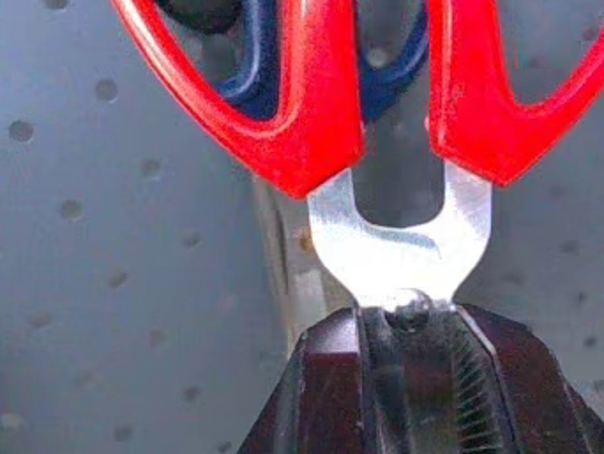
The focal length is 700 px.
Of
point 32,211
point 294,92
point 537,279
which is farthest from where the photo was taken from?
point 537,279

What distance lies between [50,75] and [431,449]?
14.8 centimetres

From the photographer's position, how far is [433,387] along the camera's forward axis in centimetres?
9.5

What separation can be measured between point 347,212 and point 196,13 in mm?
78

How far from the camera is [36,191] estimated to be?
19.9 centimetres

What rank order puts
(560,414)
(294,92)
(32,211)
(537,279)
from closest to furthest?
(560,414), (294,92), (32,211), (537,279)

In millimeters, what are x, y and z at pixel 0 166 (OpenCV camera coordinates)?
(-82, -16, 195)

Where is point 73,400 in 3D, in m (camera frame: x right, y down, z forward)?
(-0.074, 0.056, 0.224)

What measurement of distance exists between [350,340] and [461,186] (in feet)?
0.102

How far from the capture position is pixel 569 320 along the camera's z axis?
11.27 inches

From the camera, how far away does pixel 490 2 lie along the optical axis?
9.5cm

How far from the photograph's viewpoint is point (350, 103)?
0.097 m

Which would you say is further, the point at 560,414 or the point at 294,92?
the point at 294,92

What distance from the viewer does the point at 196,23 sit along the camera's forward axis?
162 mm

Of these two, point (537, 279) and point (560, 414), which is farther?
point (537, 279)

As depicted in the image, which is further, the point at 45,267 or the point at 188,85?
the point at 45,267

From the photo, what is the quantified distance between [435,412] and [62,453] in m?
0.174

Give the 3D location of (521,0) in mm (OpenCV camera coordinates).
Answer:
(71, -74, 226)

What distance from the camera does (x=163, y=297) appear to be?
221 mm

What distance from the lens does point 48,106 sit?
19.4cm

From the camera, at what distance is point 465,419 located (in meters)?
0.087

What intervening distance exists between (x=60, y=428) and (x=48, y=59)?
0.117 meters
